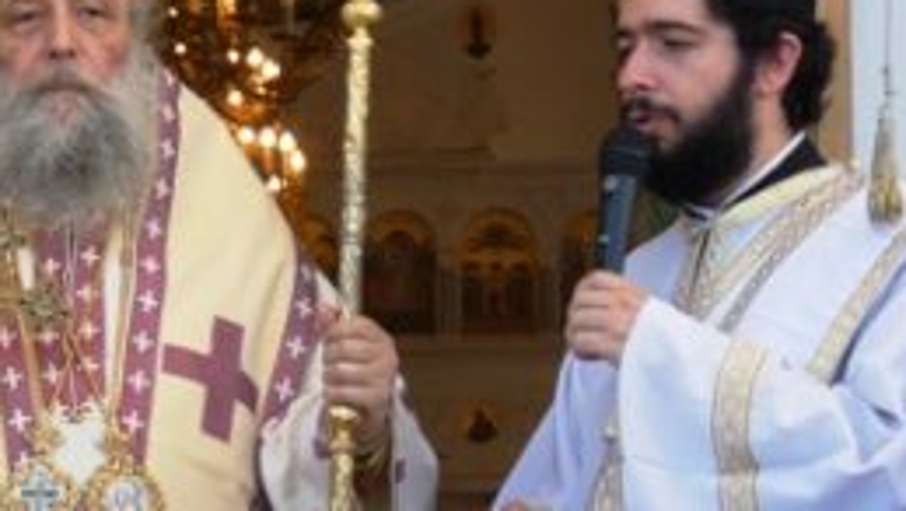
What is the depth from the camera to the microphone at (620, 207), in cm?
395.0
